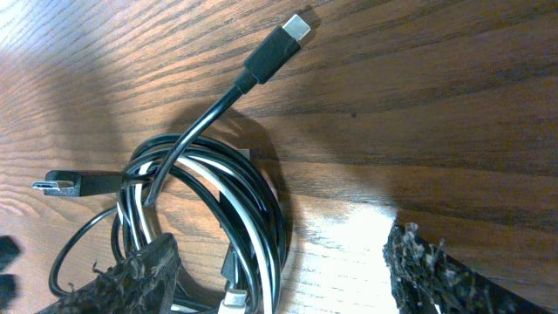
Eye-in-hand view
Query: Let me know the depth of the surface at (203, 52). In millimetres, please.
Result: around 131 mm
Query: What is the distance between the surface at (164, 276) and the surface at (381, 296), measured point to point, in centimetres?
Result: around 7.6 cm
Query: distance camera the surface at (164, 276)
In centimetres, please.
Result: around 8.7 cm
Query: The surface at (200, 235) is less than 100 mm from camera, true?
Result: no
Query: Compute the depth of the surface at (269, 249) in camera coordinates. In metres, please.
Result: around 0.107 m
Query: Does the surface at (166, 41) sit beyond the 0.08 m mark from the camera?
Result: yes
